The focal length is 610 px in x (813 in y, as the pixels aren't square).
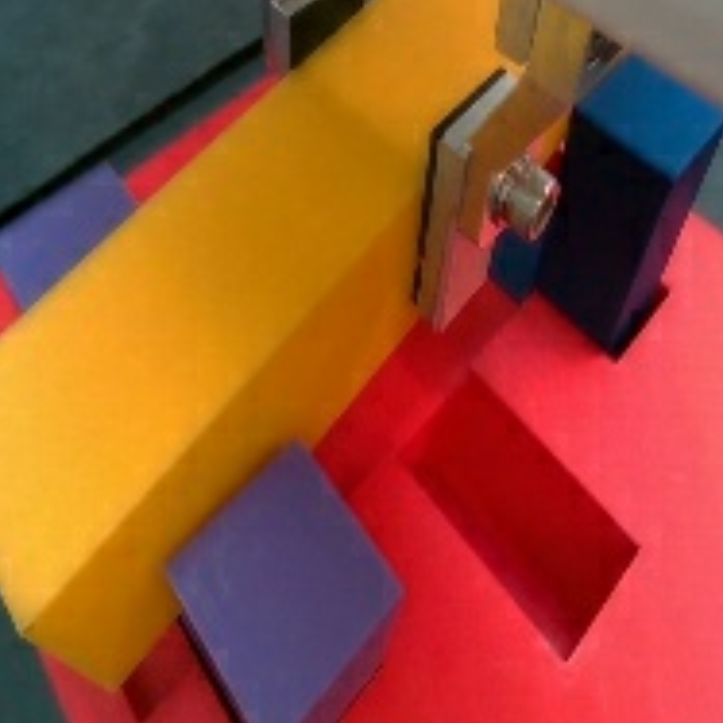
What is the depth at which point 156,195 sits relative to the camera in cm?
11.1

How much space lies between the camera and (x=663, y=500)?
0.172 m

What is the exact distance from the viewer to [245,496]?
4.32 inches

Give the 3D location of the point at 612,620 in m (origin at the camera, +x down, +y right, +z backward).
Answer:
(0.050, 0.064, -0.158)

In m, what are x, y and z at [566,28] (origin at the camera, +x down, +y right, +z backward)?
(-0.039, 0.032, -0.094)

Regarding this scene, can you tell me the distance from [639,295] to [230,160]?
13.7cm

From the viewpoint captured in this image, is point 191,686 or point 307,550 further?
point 191,686

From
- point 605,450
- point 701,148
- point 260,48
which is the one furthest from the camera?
point 260,48

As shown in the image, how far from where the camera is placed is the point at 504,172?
10.6 cm

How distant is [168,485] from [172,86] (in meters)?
0.284

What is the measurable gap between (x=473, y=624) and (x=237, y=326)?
94mm

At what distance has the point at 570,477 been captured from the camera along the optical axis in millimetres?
177

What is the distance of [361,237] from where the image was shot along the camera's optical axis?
0.356ft

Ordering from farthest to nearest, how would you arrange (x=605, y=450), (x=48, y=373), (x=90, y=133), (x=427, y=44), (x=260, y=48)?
1. (x=260, y=48)
2. (x=90, y=133)
3. (x=605, y=450)
4. (x=427, y=44)
5. (x=48, y=373)

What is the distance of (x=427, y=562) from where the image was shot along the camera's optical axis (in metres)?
0.165

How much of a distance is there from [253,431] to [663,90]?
13.4cm

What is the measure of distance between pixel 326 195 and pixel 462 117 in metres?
0.027

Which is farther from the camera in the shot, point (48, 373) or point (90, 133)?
point (90, 133)

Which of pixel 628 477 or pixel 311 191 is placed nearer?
pixel 311 191

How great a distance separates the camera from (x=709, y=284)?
20.6 centimetres

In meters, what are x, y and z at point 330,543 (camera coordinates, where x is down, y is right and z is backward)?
(0.024, -0.005, -0.106)

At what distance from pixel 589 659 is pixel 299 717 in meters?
0.090

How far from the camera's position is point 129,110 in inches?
12.64
